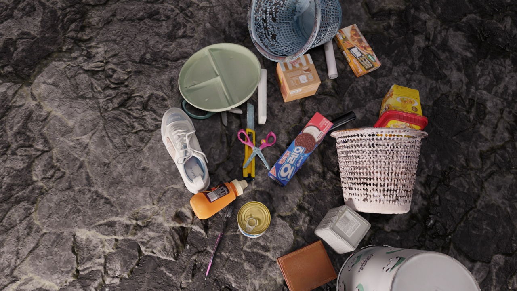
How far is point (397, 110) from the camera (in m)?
0.947
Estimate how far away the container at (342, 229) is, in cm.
89.3
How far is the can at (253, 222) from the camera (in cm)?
88.7
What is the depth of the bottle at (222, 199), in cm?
92.6
